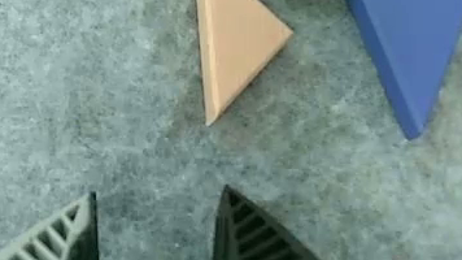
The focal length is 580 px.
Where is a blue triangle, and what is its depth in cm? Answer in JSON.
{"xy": [410, 4], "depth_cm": 16.2}
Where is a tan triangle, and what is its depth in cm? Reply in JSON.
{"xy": [243, 34], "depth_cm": 15.3}
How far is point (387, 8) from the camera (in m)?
0.161
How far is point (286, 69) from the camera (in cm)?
16.2
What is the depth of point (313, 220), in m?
0.153
